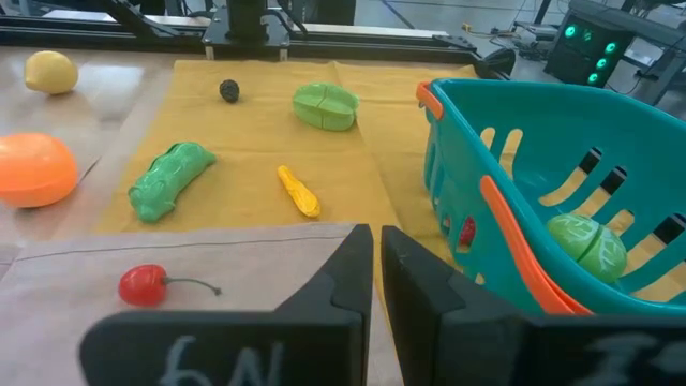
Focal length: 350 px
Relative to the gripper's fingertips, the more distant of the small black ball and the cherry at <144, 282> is the small black ball.
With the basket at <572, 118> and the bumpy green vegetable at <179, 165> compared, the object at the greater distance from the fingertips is the basket.
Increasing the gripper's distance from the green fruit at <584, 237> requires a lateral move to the left.
